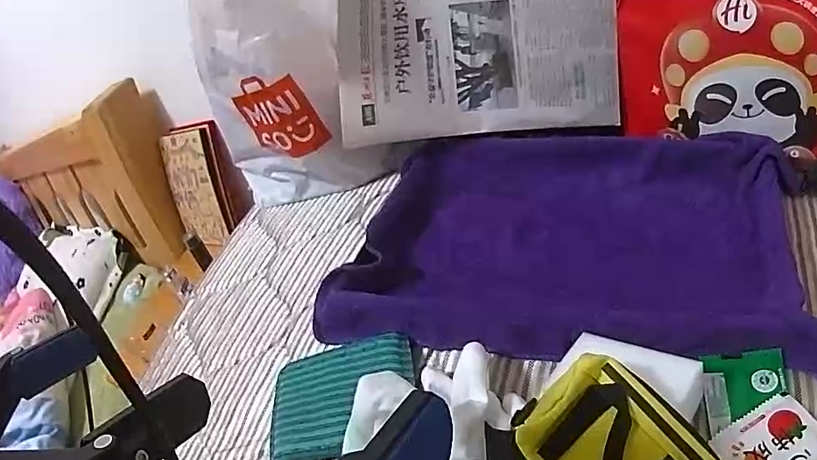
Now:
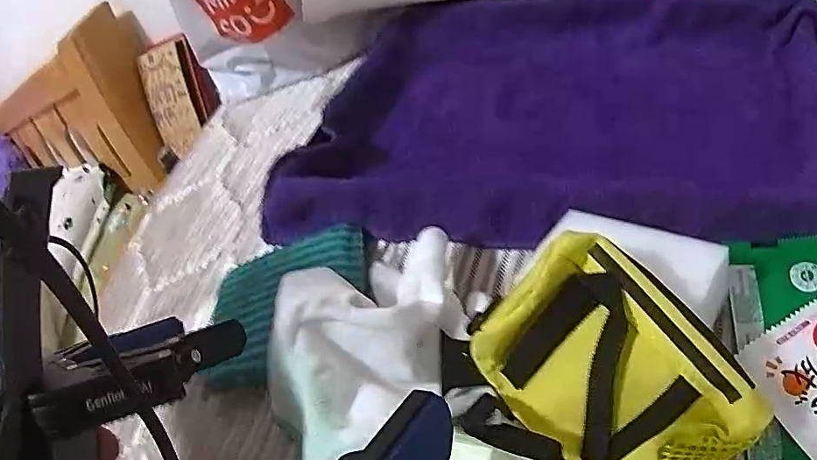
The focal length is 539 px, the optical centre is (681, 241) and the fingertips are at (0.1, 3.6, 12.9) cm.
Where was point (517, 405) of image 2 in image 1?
out of view
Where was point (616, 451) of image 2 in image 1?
out of view
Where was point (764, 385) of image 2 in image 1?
out of view
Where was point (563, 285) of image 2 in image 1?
[584, 393]
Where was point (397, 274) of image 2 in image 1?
[446, 377]
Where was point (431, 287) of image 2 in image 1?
[477, 390]
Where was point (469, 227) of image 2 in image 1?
[498, 341]
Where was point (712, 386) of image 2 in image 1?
out of view
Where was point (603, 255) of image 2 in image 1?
[612, 371]
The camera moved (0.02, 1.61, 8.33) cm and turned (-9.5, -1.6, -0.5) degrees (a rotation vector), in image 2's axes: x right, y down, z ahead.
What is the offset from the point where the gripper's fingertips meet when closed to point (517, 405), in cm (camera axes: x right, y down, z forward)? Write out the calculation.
In image 1: out of view, so can't triangulate
Depth by eye ≈ 19.2 cm
Right of the camera ≈ -6.3 cm
Down from the camera ≈ 6.3 cm
From the fingertips = (right, down, depth) − fingertips = (-6.3, 6.3, 19.2) − (0.1, 3.6, 12.9) = (-6.4, 2.7, 6.3) cm
Between the fingers? no
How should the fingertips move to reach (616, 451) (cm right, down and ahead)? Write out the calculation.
In image 1: out of view, so can't triangulate
Depth by eye ≈ 18.5 cm
Right of the camera ≈ -2.4 cm
Down from the camera ≈ 7.7 cm
From the fingertips = (right, down, depth) − fingertips = (-2.4, 7.7, 18.5) − (0.1, 3.6, 12.9) = (-2.5, 4.1, 5.6) cm
Between the fingers? no
